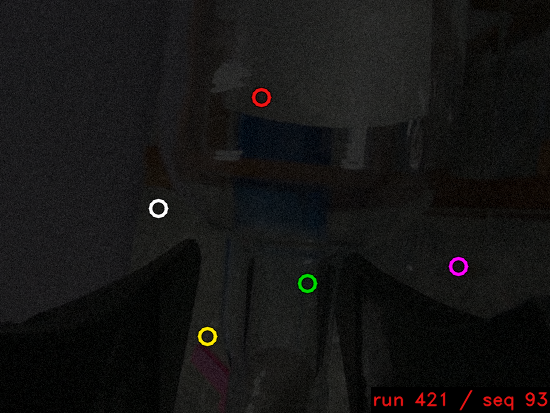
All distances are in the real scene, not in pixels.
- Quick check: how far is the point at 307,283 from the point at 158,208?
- Around 0.439 metres.
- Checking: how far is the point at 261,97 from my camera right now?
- Around 0.122 metres.
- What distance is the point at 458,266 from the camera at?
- Around 0.303 metres.
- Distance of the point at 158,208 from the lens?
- Around 0.531 metres.
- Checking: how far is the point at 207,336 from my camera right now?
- Around 0.461 metres.
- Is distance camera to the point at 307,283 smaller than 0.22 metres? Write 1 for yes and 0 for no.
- 1
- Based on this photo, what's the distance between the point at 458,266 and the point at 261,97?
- Around 0.252 metres.
